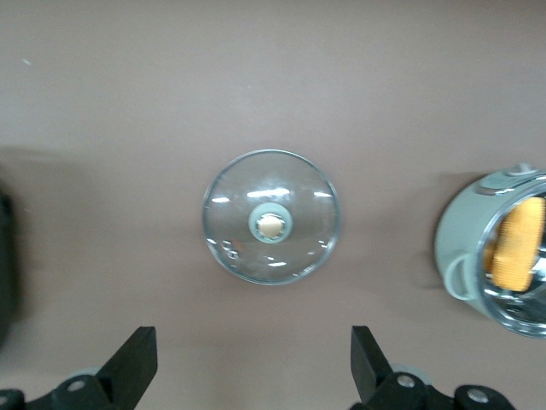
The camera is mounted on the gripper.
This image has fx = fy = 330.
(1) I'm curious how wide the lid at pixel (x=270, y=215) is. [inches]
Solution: approx. 9.3 in
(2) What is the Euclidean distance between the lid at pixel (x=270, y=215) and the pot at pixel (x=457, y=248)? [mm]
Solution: approx. 296 mm
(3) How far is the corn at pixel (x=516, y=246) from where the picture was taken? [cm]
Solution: approx. 50.5 cm
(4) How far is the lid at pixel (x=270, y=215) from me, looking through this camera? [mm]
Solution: approx. 553 mm
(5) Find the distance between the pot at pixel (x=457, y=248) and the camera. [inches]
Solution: approx. 19.9 in
